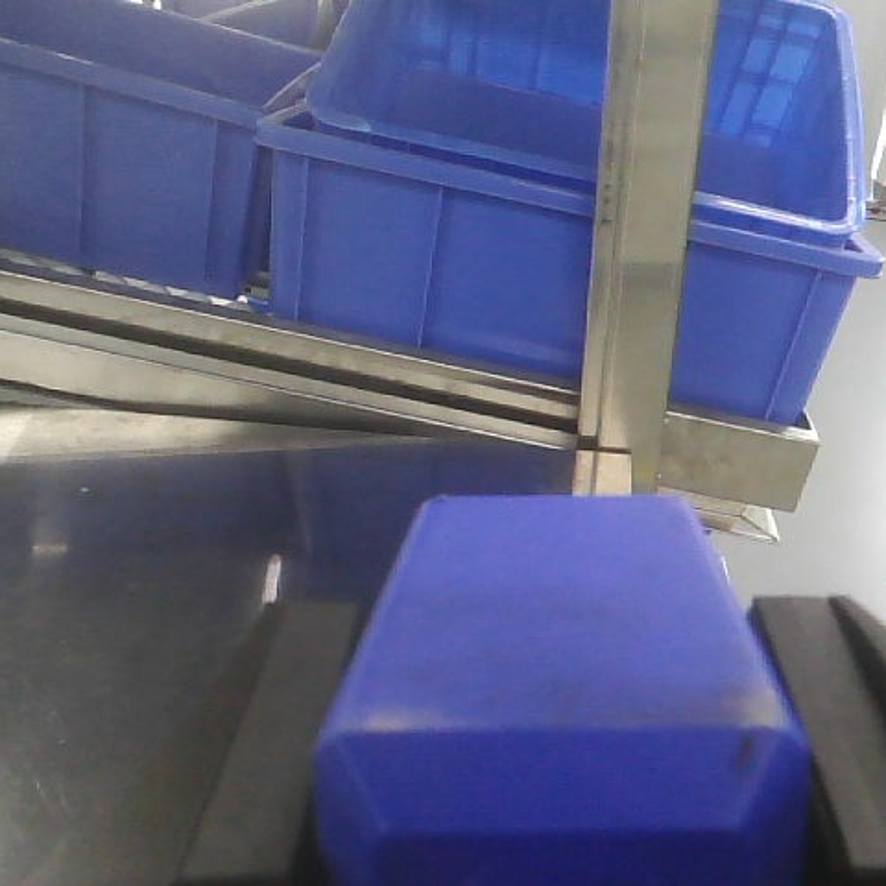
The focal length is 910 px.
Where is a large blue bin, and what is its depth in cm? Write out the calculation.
Position in the image: (563, 711)
Opposite edges: (340, 691), (781, 691)
Apparent size = 781 - 340 = 441 px
True size ≈ 3.9 cm
Distance from the camera = focal length * true size / apparent size = 910 * 3.9 / 441 = 8.0 cm
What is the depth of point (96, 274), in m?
0.776
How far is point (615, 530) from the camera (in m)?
0.112
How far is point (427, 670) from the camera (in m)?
0.085
